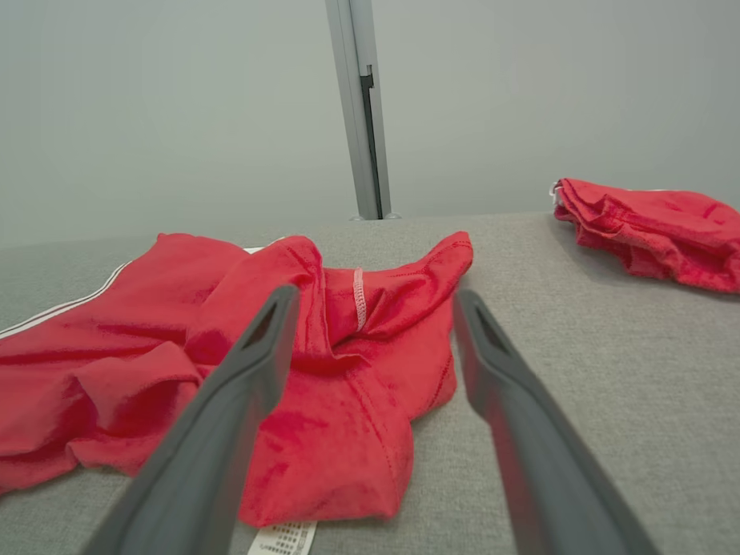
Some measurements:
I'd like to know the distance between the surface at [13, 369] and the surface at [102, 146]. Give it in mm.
646 millimeters
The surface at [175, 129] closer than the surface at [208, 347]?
no
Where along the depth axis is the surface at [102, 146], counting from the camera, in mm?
751 millimeters
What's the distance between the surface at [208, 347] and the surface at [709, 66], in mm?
744 millimeters
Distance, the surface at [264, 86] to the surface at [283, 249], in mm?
504 millimeters
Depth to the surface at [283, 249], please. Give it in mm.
256 millimeters
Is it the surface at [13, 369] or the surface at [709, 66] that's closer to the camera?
the surface at [13, 369]
